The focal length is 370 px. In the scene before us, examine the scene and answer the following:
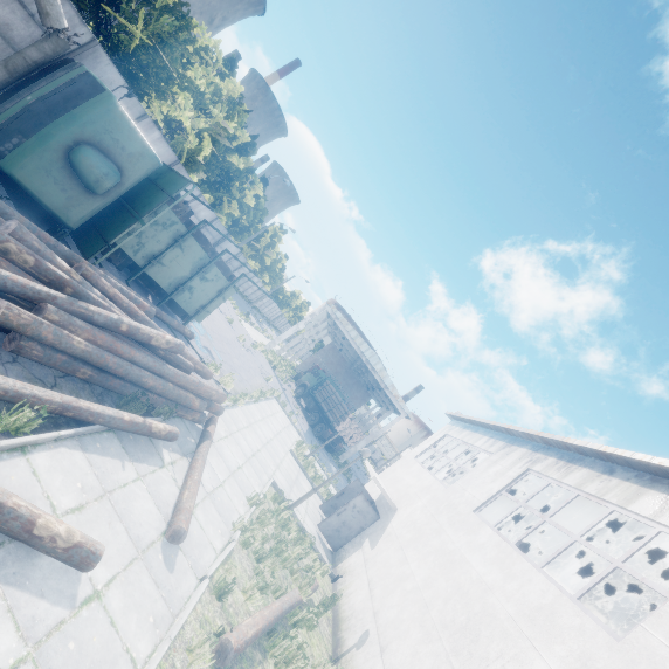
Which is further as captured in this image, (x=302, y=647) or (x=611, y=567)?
(x=302, y=647)

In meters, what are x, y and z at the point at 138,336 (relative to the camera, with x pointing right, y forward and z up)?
(-3.92, 7.34, -0.02)

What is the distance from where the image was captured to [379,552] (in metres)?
12.4

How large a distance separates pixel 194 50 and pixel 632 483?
33486 millimetres

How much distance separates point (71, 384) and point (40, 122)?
6.32 meters

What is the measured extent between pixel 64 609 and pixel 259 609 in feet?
14.8

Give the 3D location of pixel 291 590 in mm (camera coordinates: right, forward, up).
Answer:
(-1075, 9426, -6263)

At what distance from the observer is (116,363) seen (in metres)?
6.79

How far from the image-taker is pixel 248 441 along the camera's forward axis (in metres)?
13.7

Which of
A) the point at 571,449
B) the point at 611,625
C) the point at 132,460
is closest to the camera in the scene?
the point at 132,460

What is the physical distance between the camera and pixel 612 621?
19.1 meters

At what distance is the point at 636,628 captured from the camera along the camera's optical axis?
219 inches

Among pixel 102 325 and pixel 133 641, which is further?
pixel 102 325

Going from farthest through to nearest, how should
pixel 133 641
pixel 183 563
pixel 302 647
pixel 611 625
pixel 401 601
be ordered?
pixel 611 625 > pixel 401 601 > pixel 302 647 > pixel 183 563 > pixel 133 641

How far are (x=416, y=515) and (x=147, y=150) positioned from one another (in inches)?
535

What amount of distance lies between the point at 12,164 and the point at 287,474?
44.3 ft

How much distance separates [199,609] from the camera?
5909mm

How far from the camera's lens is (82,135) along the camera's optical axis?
7826mm

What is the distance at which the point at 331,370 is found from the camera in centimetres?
5783

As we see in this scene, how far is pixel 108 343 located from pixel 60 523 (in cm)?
337

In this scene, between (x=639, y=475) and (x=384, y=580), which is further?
(x=384, y=580)

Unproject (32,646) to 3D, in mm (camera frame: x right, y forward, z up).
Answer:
(-2818, 3502, -2890)

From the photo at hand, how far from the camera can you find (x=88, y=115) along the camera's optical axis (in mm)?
7753
